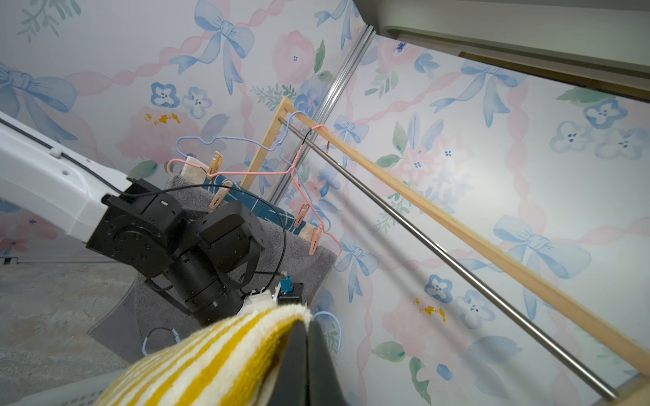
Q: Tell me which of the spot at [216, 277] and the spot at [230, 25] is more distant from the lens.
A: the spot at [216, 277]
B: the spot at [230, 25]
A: B: the spot at [230, 25]
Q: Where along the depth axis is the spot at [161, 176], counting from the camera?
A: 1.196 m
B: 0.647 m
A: B: 0.647 m
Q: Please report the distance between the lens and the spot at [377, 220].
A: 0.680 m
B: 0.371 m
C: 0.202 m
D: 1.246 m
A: A: 0.680 m
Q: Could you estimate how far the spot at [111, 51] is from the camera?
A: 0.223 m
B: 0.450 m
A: B: 0.450 m
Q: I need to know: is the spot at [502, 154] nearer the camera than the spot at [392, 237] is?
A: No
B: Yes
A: B: Yes
